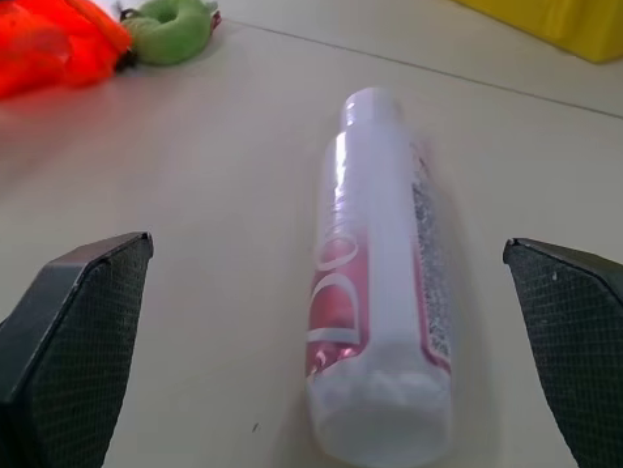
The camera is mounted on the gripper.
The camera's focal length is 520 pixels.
Please report how much more distance separates the camera from pixel [376, 307] than from pixel [584, 358]. In mm, please. Answer in JSON.
Answer:
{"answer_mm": 53}
Can you measure pixel [128, 328] to pixel [324, 464]? In mm, please. Answer in JSON.
Answer:
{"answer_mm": 70}
Let me know the depth of pixel [324, 464]. In mm, please. Answer in JSON.
Answer:
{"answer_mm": 131}
